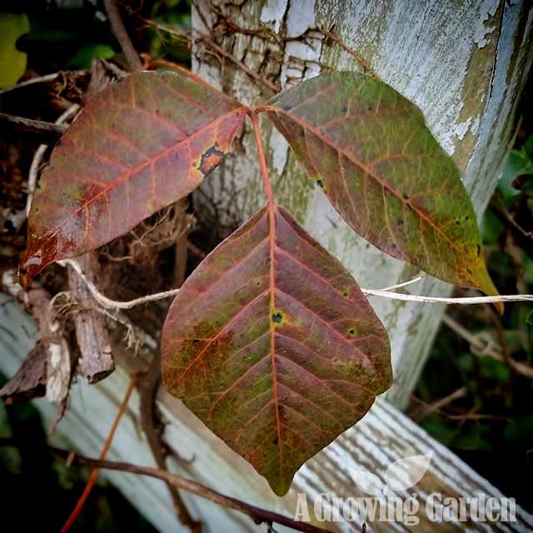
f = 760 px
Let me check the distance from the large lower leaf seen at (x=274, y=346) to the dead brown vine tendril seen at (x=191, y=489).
5.2 inches
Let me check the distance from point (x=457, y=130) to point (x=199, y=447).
7.4 inches
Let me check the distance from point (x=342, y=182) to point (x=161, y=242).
4.3 inches
